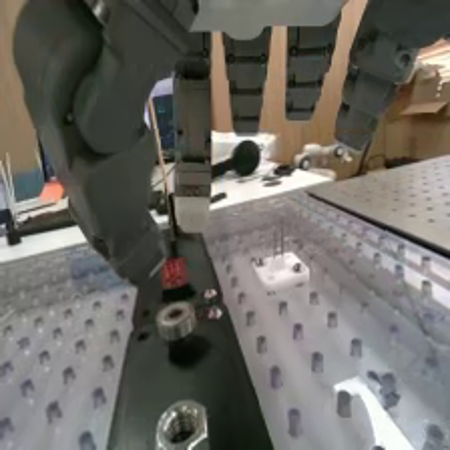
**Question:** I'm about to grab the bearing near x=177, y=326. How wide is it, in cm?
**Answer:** 2.2 centimeters

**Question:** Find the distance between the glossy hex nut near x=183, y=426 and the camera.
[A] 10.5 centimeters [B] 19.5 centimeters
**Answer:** A

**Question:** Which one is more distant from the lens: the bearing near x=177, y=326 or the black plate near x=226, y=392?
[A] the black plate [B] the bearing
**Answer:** B

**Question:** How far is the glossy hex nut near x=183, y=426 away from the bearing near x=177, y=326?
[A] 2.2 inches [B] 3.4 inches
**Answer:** A

